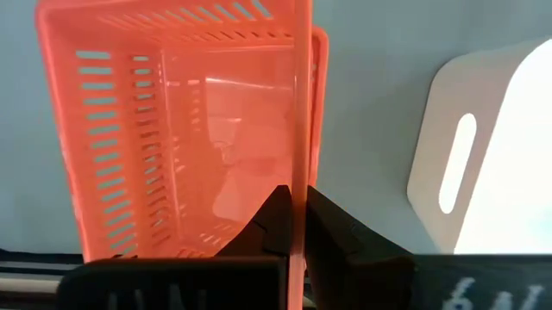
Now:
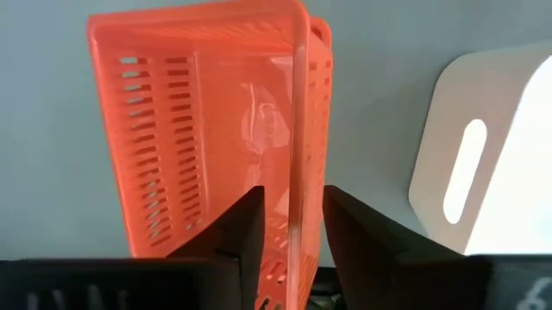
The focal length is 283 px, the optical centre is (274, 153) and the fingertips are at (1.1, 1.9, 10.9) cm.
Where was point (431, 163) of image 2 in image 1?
[427, 159]
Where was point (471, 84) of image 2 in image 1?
[463, 82]
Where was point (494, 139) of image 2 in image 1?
[482, 133]
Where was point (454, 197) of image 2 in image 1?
[447, 191]
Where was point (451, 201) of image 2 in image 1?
[445, 194]
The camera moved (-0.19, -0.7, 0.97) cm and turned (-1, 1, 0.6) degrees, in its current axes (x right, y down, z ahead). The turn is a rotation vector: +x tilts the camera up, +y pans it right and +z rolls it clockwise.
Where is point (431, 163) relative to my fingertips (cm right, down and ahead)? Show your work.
In image 1: (427, 159)
Lens distortion: small
Corrected for the turn = (427, 159) rotated by (1, -1, -0.6) degrees = (421, 152)
Shift in y = 152 - 163 = -11 px
Pixels from centre = 152 - 153 = -1 px
Depth = (focal length × move down - pixels from centre × move ahead) / shift = (283 × (-0.7) - (-1) × 0.97) / (-11) = (-198.1 - (-0.97)) / (-11) = -197.13 / (-11) = 17.9 cm
Right of the camera = (x - centre x) × depth / focal length = (431 - 274) × 17.9 / 283 = 9.9 cm
Down from the camera = (y - centre y) × depth / focal length = (163 - 153) × 17.9 / 283 = 0.6 cm
Offset = (right, down, depth) - fingertips = (9.9, 0.6, 17.9) - (1.1, 1.9, 10.9) = (8.8, -1.3, 7.0) cm
If I closed now, would that point be between the fingertips? no
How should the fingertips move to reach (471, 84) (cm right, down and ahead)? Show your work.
In image 1: (463, 82)
Lens distortion: small
Corrected for the turn = (463, 82) rotated by (1, -1, -0.6) degrees = (456, 76)
Shift in x = 456 - 471 = -15 px
Pixels from centre = 456 - 274 = 182 px
Depth = (focal length × move right - pixels from centre × move ahead) / shift = (283 × (-0.19) - 182 × 0.97) / (-15) = (-53.77 - 176.54) / (-15) = -230.31 / (-15) = 15.4 cm
Right of the camera ≈ 10.9 cm
Down from the camera ≈ -3.8 cm
Offset = (right, down, depth) - fingertips = (10.9, -3.8, 15.4) - (1.1, 1.9, 10.9) = (9.8, -5.7, 4.5) cm
If I closed now, would that point be between the fingertips? no
